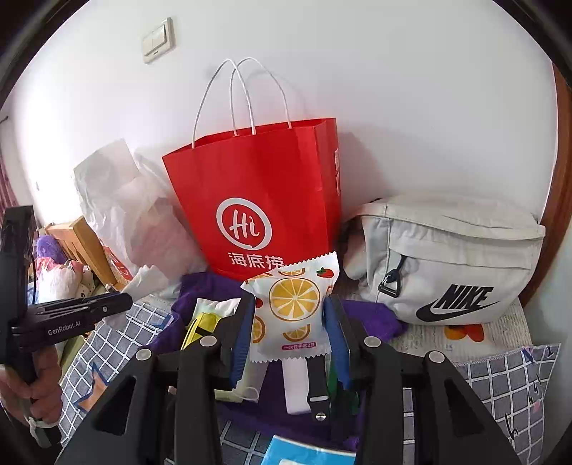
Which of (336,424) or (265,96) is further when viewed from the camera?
(265,96)

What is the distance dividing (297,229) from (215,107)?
26.3 cm

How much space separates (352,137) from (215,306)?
0.347m

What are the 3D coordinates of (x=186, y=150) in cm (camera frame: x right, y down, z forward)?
(-13.9, -12.4, 25.1)

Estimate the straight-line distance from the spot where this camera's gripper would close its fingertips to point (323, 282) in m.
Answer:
0.022

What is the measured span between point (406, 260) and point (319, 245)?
0.385ft

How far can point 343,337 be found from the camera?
8.1 centimetres

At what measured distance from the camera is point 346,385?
64 millimetres

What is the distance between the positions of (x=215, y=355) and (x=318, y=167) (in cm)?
20.4

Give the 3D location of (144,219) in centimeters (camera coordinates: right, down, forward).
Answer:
(-25.0, -4.1, 31.7)

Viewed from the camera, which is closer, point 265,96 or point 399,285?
point 399,285

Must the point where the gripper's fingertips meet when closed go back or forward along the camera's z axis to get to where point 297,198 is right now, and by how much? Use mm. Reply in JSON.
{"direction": "forward", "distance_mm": 121}

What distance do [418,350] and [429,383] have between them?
0.903ft

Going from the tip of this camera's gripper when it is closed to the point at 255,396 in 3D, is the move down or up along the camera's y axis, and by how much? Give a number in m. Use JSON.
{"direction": "down", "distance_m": 0.156}

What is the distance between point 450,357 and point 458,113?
37.0cm

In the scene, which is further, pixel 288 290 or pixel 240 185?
pixel 240 185

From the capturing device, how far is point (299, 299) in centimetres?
12.4

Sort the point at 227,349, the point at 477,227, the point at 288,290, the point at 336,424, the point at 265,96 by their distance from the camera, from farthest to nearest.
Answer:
the point at 265,96, the point at 477,227, the point at 336,424, the point at 288,290, the point at 227,349

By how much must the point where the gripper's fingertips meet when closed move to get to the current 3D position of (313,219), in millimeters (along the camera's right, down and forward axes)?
(26, -65, 133)

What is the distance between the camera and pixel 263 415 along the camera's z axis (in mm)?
214

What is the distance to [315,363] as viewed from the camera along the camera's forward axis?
0.241m

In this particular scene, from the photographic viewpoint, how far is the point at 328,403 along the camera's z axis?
0.649 feet

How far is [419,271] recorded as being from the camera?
249 mm

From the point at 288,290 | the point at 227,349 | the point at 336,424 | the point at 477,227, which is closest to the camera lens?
the point at 227,349

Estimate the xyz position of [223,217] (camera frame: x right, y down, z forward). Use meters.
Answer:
(-0.093, -0.037, 0.297)

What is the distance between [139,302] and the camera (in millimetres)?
400

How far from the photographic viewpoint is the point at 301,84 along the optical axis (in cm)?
26.7
